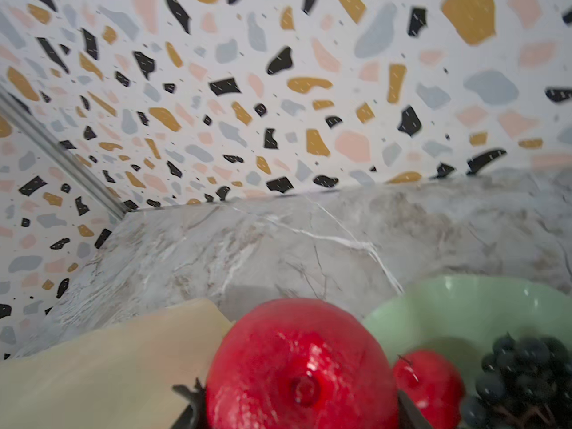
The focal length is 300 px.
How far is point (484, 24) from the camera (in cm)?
31.6
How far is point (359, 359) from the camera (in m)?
0.07
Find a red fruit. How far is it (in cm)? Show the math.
Pixel: (302, 401)
Edges: (206, 401), (397, 401)
Size in pixels = 397 − 206 = 191 px
Physical size ≈ 4.7 cm
Distance from the camera = focal length × physical size ÷ size in pixels = 300 × 4.7 ÷ 191 = 7.4 cm
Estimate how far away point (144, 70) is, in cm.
49.5
